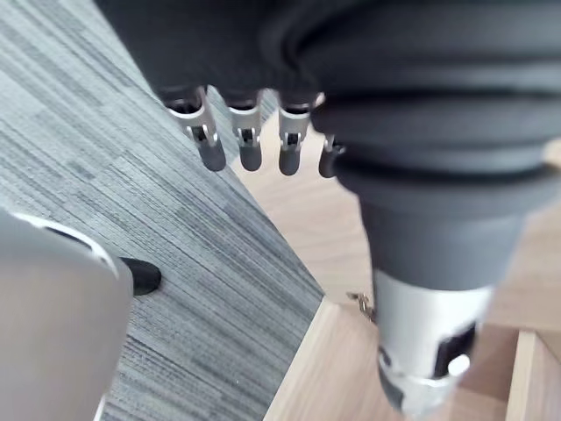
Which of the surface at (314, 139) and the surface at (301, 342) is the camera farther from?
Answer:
the surface at (301, 342)
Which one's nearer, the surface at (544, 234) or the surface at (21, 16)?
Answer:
the surface at (544, 234)
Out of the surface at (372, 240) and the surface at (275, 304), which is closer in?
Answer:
the surface at (372, 240)
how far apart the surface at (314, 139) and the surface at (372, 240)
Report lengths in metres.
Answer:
roughly 0.317 meters
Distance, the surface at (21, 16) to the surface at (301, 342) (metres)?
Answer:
roughly 0.927 meters
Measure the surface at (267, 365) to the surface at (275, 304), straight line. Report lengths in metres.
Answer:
roughly 0.134 meters
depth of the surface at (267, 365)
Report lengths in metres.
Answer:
roughly 0.614 meters
